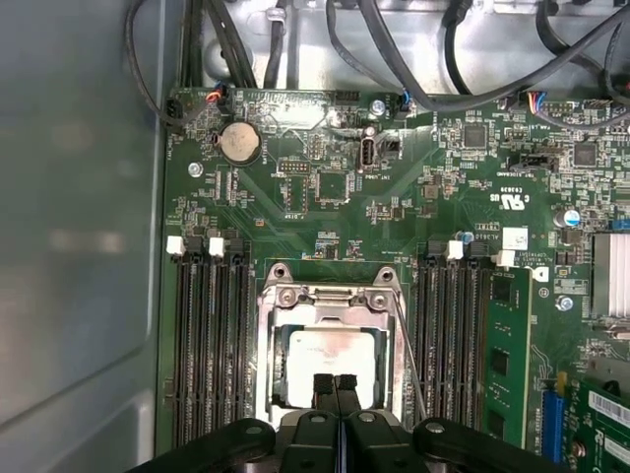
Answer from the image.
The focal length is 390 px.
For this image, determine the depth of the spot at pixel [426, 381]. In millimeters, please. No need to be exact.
approx. 200 millimeters
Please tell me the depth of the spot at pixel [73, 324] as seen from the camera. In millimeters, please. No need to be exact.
approx. 137 millimeters
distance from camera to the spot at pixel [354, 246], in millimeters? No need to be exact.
approx. 203 millimeters
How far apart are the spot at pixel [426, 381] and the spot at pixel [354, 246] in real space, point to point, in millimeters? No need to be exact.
approx. 78 millimeters
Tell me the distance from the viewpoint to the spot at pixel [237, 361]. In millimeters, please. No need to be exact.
approx. 202 millimeters
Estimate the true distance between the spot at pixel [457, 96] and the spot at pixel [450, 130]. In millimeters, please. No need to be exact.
approx. 19 millimeters
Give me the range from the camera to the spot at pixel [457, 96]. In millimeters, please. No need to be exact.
approx. 204 millimeters
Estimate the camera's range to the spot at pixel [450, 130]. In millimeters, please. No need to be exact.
approx. 204 millimeters
